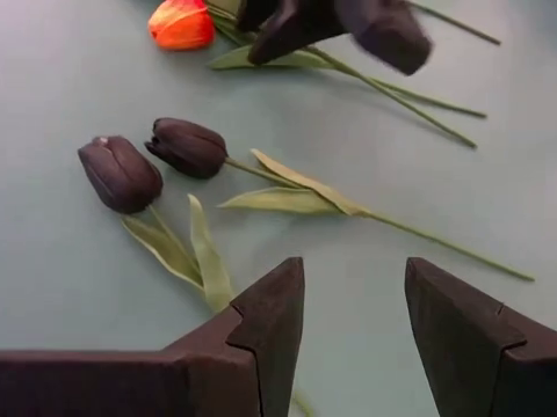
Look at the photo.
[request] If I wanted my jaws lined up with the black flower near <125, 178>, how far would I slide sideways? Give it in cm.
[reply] That's 11.7 cm left.
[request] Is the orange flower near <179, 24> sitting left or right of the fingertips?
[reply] Should be left.
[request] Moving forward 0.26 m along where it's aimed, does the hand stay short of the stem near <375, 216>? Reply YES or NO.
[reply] NO
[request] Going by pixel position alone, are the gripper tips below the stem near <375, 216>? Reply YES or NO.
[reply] YES.
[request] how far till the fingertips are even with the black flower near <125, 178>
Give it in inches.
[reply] Around 3.8 in to go.
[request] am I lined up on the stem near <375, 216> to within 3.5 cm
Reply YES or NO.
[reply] NO
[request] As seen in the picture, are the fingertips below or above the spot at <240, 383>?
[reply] In the picture, the fingertips are above the spot at <240, 383>.
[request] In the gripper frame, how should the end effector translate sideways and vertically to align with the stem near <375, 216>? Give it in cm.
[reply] Shift 2.7 cm right and 4.5 cm down.
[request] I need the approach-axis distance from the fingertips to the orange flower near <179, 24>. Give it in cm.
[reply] That'd be 18.5 cm.
